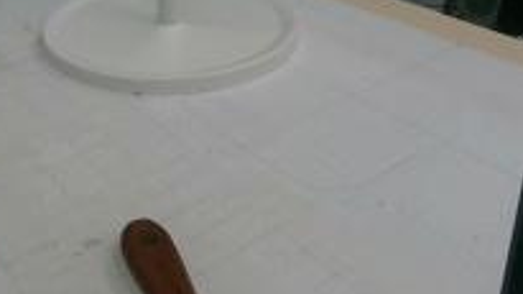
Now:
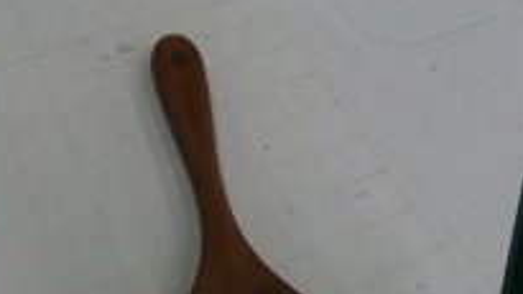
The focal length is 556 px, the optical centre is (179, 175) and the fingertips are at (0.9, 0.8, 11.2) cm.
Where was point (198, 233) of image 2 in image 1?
out of view
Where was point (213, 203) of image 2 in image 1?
out of view
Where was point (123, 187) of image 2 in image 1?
out of view
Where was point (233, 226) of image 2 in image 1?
out of view
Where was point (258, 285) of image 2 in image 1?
out of view
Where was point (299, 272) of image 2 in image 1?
out of view
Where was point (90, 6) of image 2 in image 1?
[52, 211]
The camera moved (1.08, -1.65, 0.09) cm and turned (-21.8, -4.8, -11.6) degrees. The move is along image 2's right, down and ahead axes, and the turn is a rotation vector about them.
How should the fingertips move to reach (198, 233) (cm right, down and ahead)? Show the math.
Match in image 1: out of view, so can't triangulate
Depth by eye ~ 21.4 cm
Right of the camera = (x - centre x) * depth / focal length = (198 - 179) * 21.4 / 556 = 0.7 cm
Down from the camera = (y - centre y) * depth / focal length = (233 - 175) * 21.4 / 556 = 2.2 cm
From the fingertips = (right, down, depth) - fingertips = (0.7, 2.2, 21.4) - (0.9, 0.8, 11.2) = (-0.2, 1.4, 10.2) cm
Between the fingers? no
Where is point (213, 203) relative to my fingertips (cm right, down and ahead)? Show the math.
Match in image 1: out of view, so can't triangulate
Depth by eye ~ 20.7 cm
Right of the camera = (x - centre x) * depth / focal length = (213 - 179) * 20.7 / 556 = 1.3 cm
Down from the camera = (y - centre y) * depth / focal length = (203 - 175) * 20.7 / 556 = 1.0 cm
From the fingertips = (right, down, depth) - fingertips = (1.3, 1.0, 20.7) - (0.9, 0.8, 11.2) = (0.4, 0.2, 9.5) cm
Between the fingers? no
